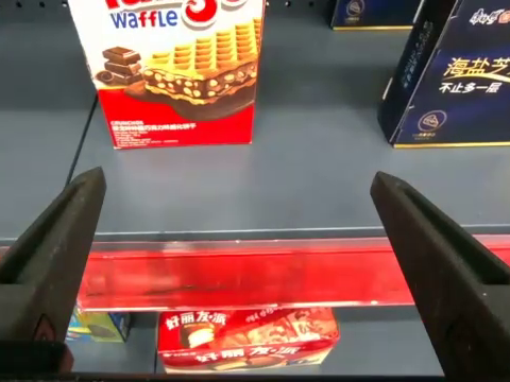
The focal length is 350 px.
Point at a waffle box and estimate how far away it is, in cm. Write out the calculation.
Location: (177, 69)
Opposite edges: (90, 74), (257, 74)
Size in the image = 257 − 90 = 167 px
Physical size ≈ 9.8 cm
Distance = focal length × physical size / size in the image = 350 × 9.8 / 167 = 20.5 cm
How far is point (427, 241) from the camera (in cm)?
9.0
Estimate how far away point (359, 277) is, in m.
0.201
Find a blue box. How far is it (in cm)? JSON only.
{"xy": [473, 69], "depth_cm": 20.2}
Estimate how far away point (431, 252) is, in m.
0.089
